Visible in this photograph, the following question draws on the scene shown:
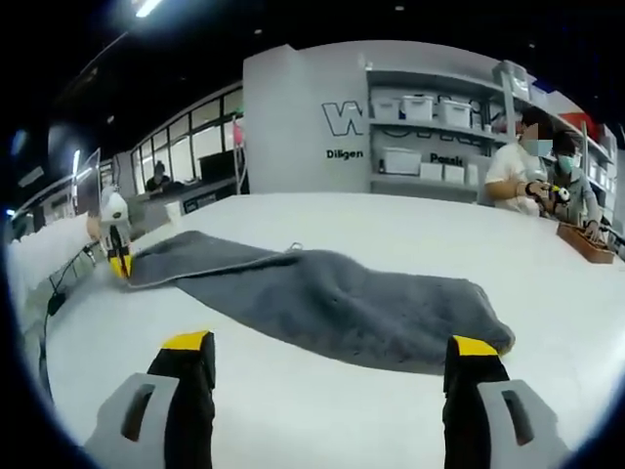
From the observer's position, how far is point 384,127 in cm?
211.7

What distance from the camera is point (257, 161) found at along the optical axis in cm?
264.4

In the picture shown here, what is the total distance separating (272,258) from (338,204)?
0.44m

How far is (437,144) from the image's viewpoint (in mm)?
2012

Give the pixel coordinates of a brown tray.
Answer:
(586, 242)

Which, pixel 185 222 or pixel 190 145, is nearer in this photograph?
pixel 185 222

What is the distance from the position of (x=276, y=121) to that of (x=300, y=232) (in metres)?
2.51

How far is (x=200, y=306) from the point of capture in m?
0.27

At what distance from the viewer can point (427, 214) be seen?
2.004 ft

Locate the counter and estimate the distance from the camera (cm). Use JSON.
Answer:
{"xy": [322, 411], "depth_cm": 13.8}

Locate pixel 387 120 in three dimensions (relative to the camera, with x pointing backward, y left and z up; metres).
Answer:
(-1.584, -0.578, 1.124)

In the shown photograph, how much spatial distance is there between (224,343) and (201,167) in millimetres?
4301

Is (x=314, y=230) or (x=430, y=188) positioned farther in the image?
(x=430, y=188)

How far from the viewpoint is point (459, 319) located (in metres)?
0.20

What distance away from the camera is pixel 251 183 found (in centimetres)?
277.4

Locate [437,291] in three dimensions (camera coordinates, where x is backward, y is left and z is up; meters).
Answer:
(-0.262, -0.163, -0.069)

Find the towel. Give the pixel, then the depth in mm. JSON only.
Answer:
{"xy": [332, 303], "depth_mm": 250}

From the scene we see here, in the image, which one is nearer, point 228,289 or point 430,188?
point 228,289

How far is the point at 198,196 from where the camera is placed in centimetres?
208.8

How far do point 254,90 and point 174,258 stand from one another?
2836 millimetres
